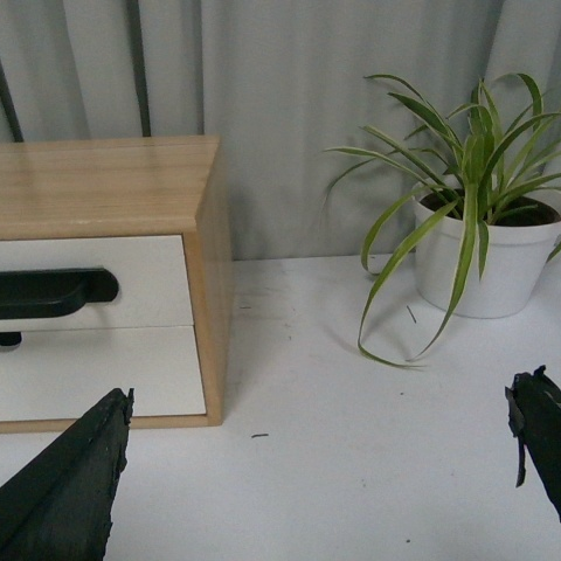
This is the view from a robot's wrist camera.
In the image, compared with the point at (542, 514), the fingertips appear higher.
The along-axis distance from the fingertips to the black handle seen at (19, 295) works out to 0.204 meters.
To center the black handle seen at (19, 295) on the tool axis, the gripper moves 0.180 meters to the left and 0.100 meters down.
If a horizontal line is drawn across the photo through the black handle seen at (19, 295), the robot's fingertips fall below it.
